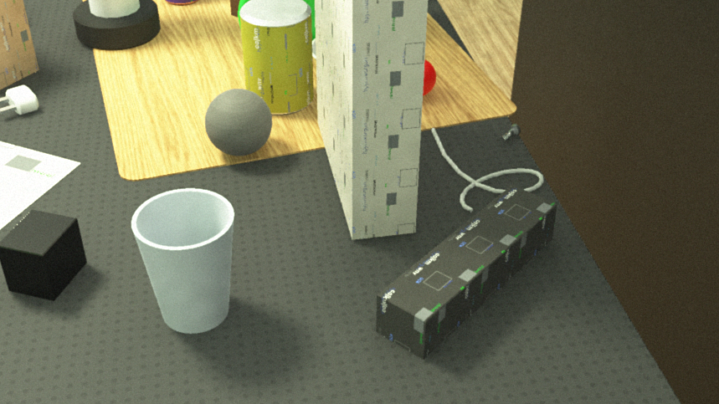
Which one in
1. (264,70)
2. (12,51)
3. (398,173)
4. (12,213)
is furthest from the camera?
(12,51)

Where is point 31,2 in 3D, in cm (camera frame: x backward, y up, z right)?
(-120.4, 26.9, -44.3)

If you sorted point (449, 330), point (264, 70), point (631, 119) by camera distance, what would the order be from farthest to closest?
point (631, 119)
point (264, 70)
point (449, 330)

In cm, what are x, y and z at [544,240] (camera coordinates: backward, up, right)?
(-78.0, -3.4, 16.1)

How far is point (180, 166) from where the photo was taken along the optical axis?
88.2 cm

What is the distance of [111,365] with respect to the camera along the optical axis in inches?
26.40

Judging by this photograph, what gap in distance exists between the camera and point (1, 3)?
973mm

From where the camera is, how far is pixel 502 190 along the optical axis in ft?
2.788

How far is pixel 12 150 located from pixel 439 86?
0.463 metres

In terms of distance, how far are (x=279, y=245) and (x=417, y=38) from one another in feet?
0.734

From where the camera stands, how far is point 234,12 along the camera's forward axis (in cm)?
116.2

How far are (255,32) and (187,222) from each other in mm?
277

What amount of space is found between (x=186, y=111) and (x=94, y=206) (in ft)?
0.592

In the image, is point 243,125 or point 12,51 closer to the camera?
point 243,125

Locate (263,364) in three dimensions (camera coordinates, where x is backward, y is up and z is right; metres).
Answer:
(-0.672, -0.122, -0.072)

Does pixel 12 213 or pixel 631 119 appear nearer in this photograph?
pixel 12 213

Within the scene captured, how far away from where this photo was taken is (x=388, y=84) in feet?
2.310

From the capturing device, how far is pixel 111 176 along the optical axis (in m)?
0.871

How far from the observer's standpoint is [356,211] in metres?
0.772

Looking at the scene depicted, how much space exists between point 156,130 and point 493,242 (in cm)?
40.0

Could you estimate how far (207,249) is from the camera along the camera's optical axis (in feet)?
2.111

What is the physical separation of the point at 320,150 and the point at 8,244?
325 mm

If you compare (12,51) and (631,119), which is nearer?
(12,51)
